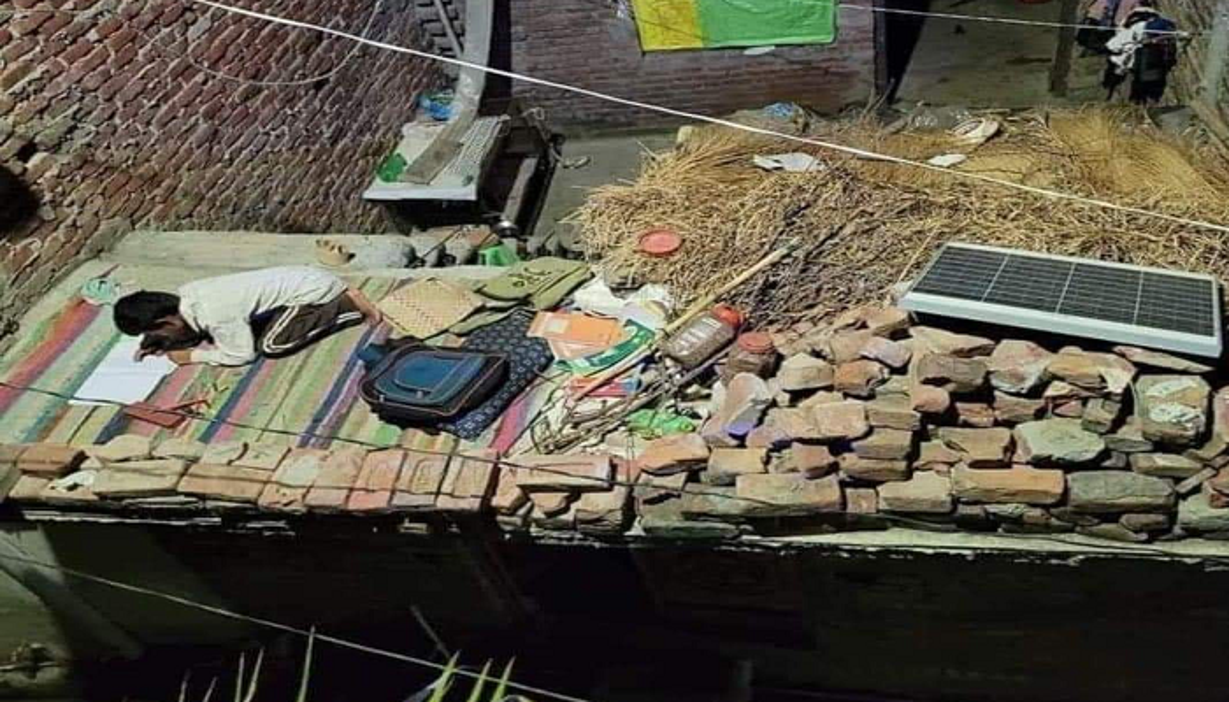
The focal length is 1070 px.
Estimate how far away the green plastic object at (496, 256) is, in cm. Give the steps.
Edge pixels: (477, 258), (520, 258)
Actual span ≈ 31.9 cm
Span in the image = 520 − 477 = 43 px
Distance from the camera = focal length × actual span / span in the image = 1070 × 31.9 / 43 = 793.8 cm
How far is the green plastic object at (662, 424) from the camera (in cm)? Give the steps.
Edge pixels: (627, 426), (697, 421)
Actual span ≈ 36.2 cm
Span in the image = √((697 − 627)² + (426 − 421)²) = 70 px
Distance from the camera = focal length × actual span / span in the image = 1070 × 36.2 / 70 = 553.3 cm
